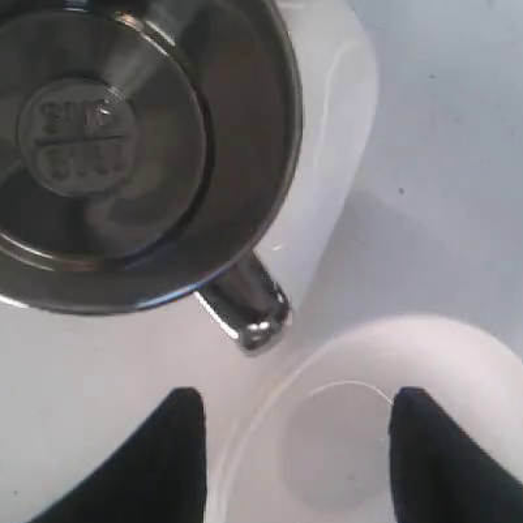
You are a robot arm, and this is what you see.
would 20 centimetres of forward travel leave the gripper short of the white bowl located at column 334, row 455 Nope
In the camera on the hand, the white bowl located at column 334, row 455 is how much up or down from the gripper center line? [cm] Offset is 8.0 centimetres down.
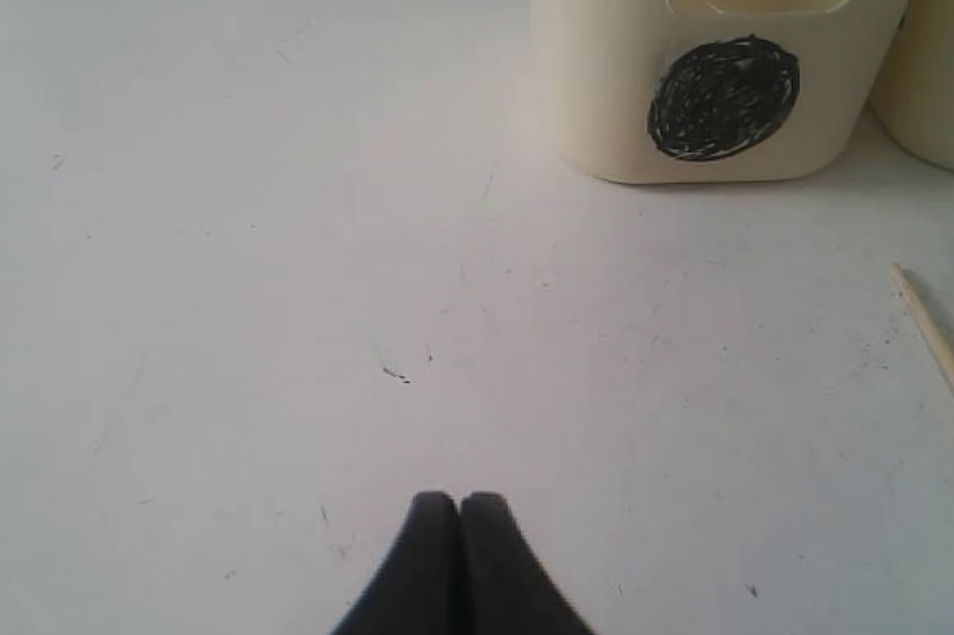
would 22 centimetres of forward travel leave the gripper short of the circle bin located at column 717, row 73 Yep
In the camera on the hand, the circle bin is how much up or down from the gripper center line? [cm] Offset is 5.2 centimetres up.
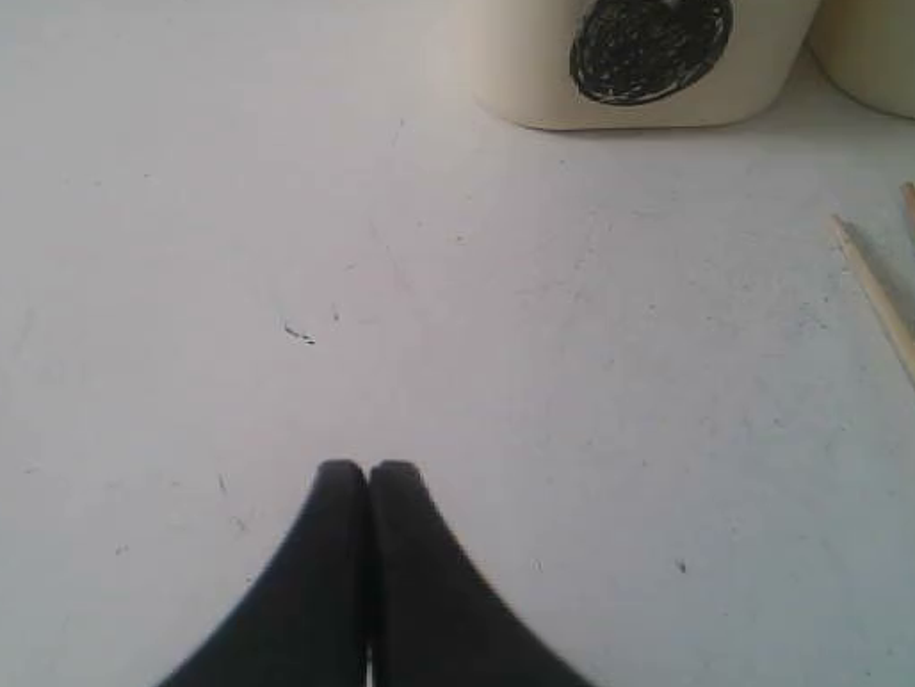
would 44 centimetres of forward travel leave the gripper short of the circle bin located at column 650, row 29 Nope
In the camera on the hand, the circle bin is how much up or down from the gripper center line? [cm] Offset is 4.4 centimetres up.
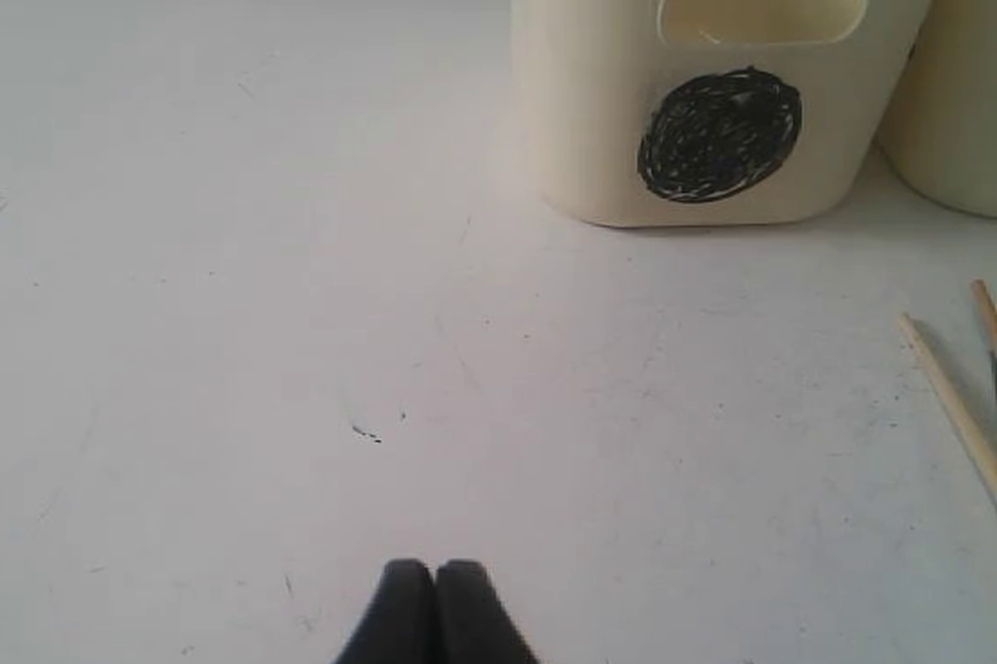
would 21 centimetres of forward travel leave the gripper short of the circle bin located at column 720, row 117 Yep
In the camera on the hand, the circle bin is how much up or down from the gripper center line? [cm] Offset is 4.8 centimetres up.
